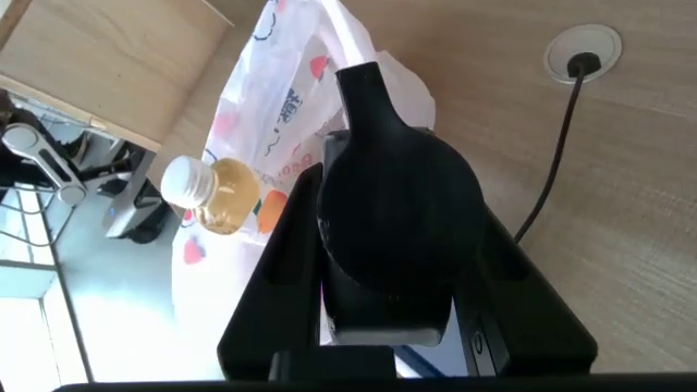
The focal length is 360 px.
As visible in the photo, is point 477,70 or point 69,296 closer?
point 477,70

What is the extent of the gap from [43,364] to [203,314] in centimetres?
239.6

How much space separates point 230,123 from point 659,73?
348mm

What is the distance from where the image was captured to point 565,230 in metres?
0.264

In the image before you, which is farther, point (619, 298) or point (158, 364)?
point (158, 364)

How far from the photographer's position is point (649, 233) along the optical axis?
0.237 m

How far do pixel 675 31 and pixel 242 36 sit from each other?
578mm

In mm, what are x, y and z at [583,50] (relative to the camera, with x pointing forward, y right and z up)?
(300, 198, 122)

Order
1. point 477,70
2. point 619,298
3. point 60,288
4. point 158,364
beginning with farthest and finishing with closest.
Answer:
point 60,288, point 158,364, point 477,70, point 619,298

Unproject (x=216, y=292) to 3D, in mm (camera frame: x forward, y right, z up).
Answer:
(373, -138, -102)

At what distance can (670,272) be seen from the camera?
0.225 metres

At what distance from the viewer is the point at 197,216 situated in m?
0.296

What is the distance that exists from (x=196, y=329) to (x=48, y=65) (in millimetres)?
479

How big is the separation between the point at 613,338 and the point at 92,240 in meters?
2.711

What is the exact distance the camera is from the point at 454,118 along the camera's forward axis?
1.136 feet

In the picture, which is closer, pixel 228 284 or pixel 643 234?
pixel 643 234

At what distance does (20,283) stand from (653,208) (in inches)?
120.47

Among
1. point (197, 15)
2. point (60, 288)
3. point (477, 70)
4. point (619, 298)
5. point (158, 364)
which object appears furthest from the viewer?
point (60, 288)

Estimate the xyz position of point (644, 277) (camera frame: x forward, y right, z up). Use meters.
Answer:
(0.231, 0.192, -0.054)

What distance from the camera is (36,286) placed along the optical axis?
2.290m

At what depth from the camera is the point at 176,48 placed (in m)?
0.622

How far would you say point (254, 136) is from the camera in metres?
0.356

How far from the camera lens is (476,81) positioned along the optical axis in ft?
1.140
